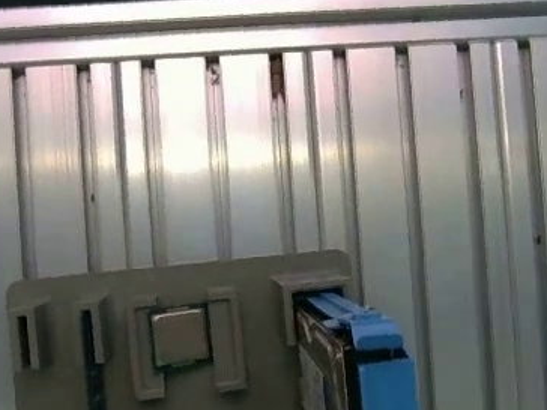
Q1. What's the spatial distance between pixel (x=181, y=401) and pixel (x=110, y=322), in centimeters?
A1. 6.3 cm

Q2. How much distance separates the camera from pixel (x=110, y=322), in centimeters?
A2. 34.6 cm

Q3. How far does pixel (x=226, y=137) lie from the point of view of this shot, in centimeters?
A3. 37.1 cm

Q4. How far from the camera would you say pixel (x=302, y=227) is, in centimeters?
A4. 37.2 cm

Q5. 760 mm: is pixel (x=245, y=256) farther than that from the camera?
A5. No

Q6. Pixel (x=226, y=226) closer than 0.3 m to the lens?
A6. No

